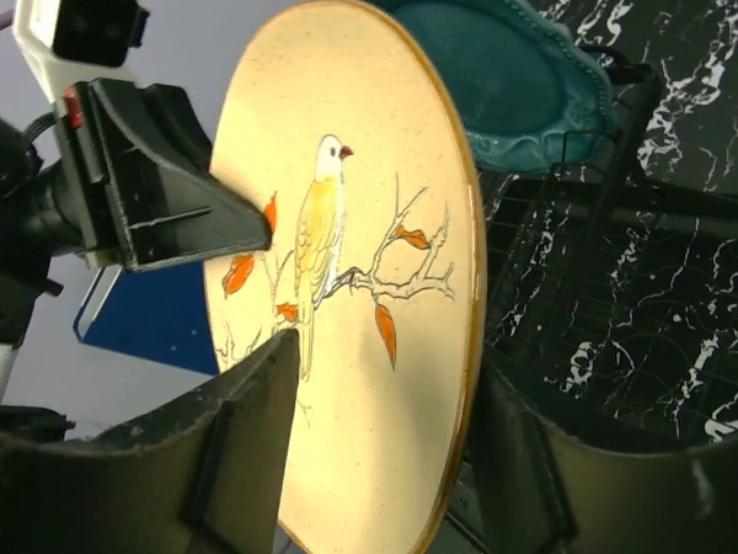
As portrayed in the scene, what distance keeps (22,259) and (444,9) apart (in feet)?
1.00

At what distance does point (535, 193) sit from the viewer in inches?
23.74

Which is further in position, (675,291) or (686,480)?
(675,291)

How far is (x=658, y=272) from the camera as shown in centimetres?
47.2

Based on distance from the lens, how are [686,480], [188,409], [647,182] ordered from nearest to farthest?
[686,480], [188,409], [647,182]

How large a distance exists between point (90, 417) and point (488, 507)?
2.721ft

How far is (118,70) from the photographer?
27.9cm

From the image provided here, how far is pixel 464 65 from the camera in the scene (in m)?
0.32

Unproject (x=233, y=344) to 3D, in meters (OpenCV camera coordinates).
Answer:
(-0.071, 0.035, 0.254)

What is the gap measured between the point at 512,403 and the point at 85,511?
6.7 centimetres

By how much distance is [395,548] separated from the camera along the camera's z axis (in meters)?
0.14

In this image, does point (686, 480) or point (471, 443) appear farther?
point (471, 443)

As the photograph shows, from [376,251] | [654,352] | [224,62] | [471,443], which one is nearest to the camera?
[471,443]

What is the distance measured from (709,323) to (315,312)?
1.323 ft

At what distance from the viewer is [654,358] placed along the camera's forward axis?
44.7 centimetres

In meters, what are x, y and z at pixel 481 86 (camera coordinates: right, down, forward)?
(0.079, -0.133, 0.333)

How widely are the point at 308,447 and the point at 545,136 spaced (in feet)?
0.89

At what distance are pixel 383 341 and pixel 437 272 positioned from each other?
39 mm

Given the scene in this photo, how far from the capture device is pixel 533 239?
1.925ft

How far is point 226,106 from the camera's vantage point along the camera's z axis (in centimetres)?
22.4

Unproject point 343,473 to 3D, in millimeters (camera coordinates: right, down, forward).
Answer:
(-9, 69, 170)

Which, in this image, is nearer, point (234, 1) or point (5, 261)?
point (5, 261)

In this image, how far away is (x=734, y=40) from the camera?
1.653 ft
